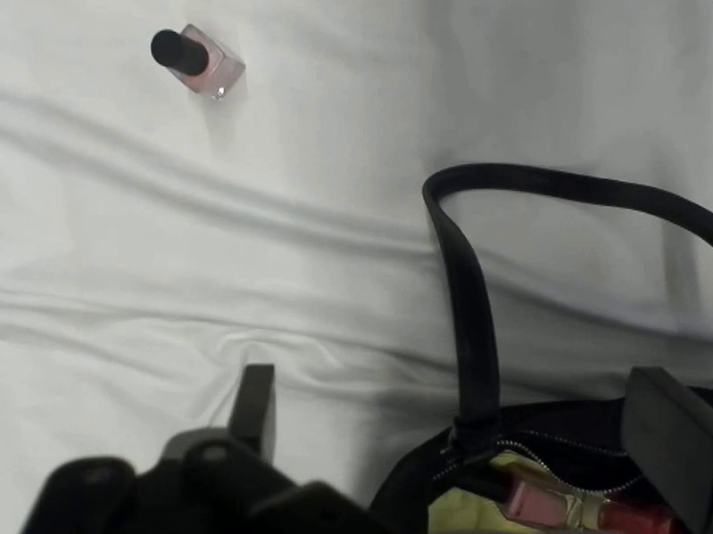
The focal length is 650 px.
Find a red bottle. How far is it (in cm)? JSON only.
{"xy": [637, 524], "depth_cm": 33.9}
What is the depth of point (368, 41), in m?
0.38
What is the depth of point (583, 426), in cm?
28.1
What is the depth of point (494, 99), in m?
0.38
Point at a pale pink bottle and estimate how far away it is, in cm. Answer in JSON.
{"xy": [213, 67], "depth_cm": 34.9}
